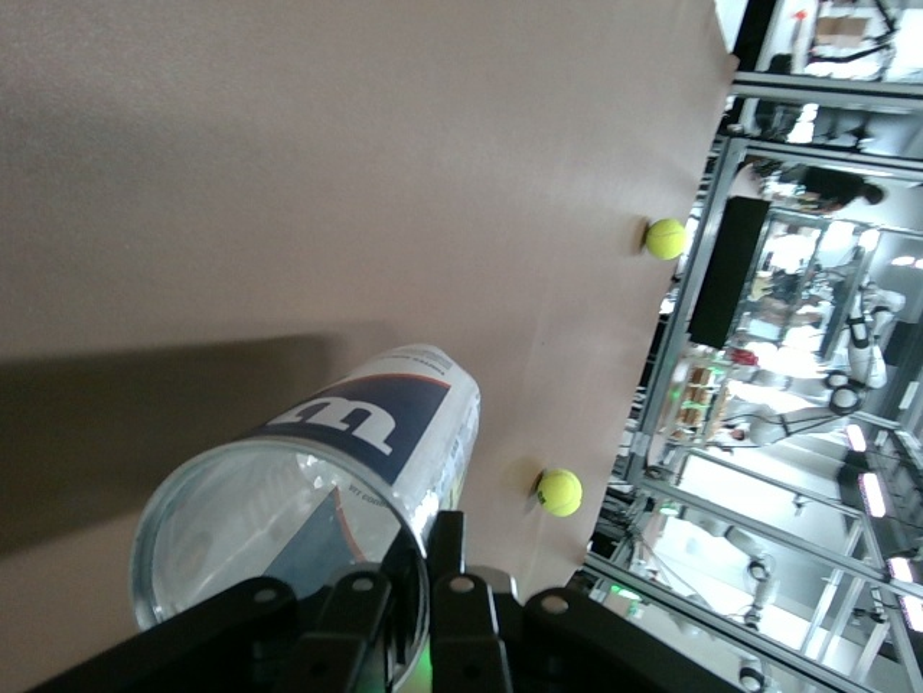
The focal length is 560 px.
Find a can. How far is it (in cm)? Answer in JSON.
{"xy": [306, 498], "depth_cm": 19.3}
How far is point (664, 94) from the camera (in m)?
0.79
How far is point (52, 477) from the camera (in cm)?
21.2
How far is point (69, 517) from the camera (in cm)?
22.3
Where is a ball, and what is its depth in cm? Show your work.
Pixel: (558, 484)
Opposite edges: (559, 469), (559, 516)
Apparent span = 516 − 469 = 47 px
True span ≈ 6.8 cm
Depth = focal length × true span / apparent span = 560 × 6.8 / 47 = 81.0 cm
